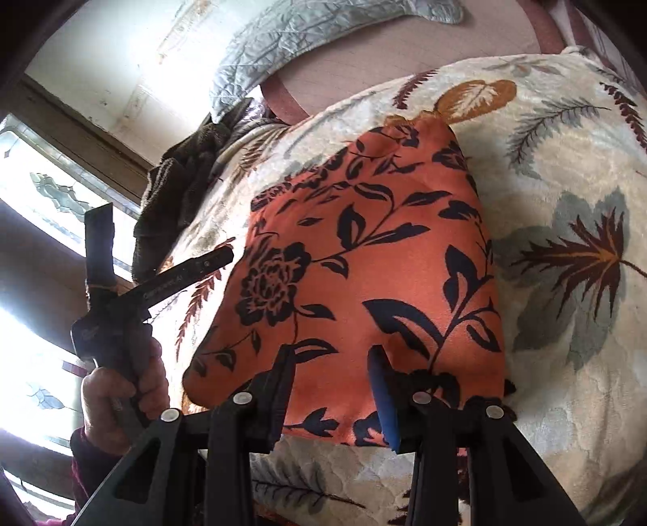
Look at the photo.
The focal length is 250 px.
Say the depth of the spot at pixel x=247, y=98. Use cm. ~61.2 centimetres.
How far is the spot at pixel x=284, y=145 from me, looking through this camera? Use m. ~0.464 metres.
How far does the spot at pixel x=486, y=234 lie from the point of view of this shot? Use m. ~0.123 metres.
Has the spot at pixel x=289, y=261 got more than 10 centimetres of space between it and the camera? Yes.
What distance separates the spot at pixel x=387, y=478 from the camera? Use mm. ~127 millimetres.
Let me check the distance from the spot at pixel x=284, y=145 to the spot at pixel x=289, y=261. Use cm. ~39.9 centimetres.
